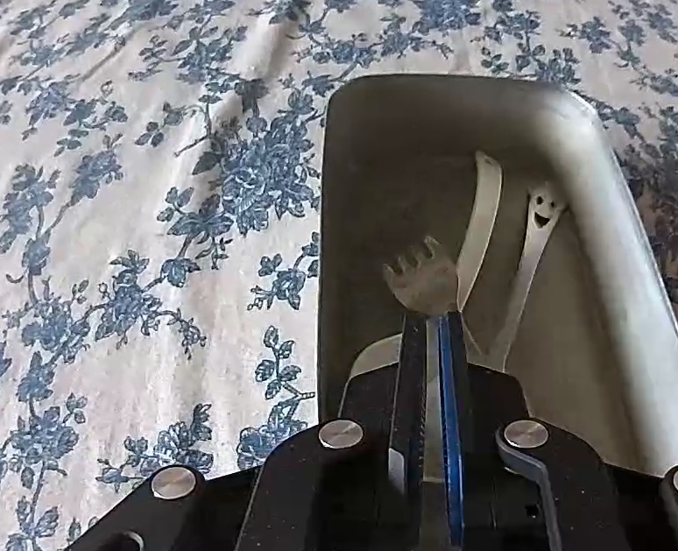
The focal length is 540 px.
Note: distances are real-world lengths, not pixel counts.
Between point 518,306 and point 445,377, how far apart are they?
137mm

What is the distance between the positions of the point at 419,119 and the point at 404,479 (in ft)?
0.640

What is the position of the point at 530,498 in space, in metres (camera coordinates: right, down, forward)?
(0.027, 0.035, 0.073)

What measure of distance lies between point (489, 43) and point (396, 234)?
0.178 m

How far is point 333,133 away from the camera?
22.4 centimetres

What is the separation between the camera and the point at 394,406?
0.308 feet

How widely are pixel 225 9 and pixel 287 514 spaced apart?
0.372 m

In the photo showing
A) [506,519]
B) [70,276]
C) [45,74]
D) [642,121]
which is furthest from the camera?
[45,74]

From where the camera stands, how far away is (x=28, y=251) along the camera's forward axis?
0.245 m

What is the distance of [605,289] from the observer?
21.3cm

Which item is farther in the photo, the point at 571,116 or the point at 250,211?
the point at 250,211

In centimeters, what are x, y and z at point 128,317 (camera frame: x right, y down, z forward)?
(-9.4, 2.1, 22.7)

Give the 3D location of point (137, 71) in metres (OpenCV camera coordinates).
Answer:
(-0.137, -0.126, 0.318)

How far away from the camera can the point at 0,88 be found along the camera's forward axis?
1.035 ft

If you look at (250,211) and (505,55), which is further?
(505,55)

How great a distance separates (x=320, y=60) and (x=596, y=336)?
0.231 meters

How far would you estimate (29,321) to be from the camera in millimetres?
225

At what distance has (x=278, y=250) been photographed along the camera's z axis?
0.244 metres

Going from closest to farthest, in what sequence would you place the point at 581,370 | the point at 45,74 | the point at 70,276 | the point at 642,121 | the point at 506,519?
the point at 506,519 → the point at 581,370 → the point at 70,276 → the point at 642,121 → the point at 45,74

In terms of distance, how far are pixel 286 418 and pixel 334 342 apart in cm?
3.6

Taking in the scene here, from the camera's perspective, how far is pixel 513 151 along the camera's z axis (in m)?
0.256

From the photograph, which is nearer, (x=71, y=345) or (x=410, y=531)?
(x=410, y=531)

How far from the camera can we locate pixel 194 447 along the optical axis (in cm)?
19.8
